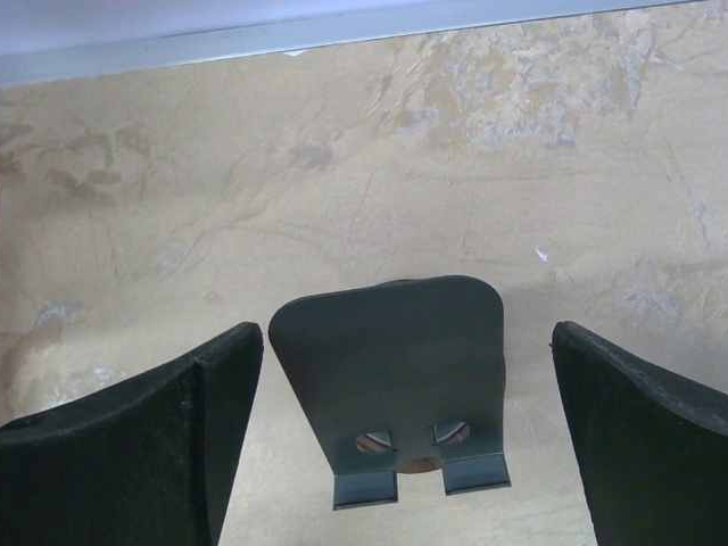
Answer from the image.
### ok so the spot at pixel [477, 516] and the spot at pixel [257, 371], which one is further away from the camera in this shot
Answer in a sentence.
As for the spot at pixel [477, 516] and the spot at pixel [257, 371], the farther away is the spot at pixel [477, 516].

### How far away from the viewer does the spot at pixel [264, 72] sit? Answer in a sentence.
Looking through the camera, the spot at pixel [264, 72] is about 29.5cm away.

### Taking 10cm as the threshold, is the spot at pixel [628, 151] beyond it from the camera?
yes

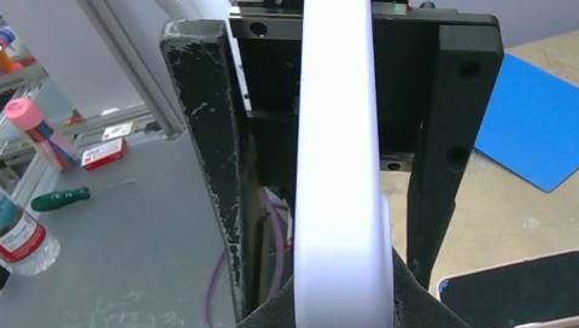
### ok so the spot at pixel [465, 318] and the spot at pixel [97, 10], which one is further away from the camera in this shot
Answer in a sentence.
As for the spot at pixel [465, 318] and the spot at pixel [97, 10], the farther away is the spot at pixel [97, 10].

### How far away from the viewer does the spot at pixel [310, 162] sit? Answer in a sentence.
Looking through the camera, the spot at pixel [310, 162] is about 7.8cm away.

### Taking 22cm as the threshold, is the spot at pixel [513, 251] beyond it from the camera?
yes

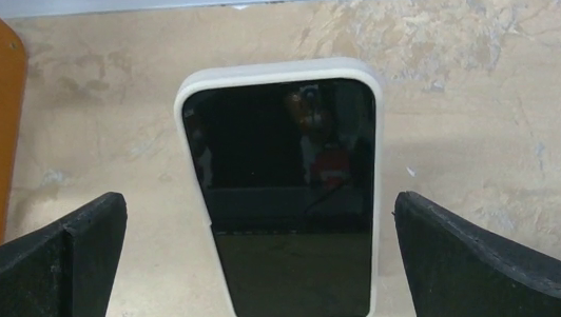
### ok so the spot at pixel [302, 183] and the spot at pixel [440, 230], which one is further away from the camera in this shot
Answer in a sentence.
As for the spot at pixel [302, 183] and the spot at pixel [440, 230], the farther away is the spot at pixel [302, 183].

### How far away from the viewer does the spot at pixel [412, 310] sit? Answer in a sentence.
Looking through the camera, the spot at pixel [412, 310] is about 29.6cm away.

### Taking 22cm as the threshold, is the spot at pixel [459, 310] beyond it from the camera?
no

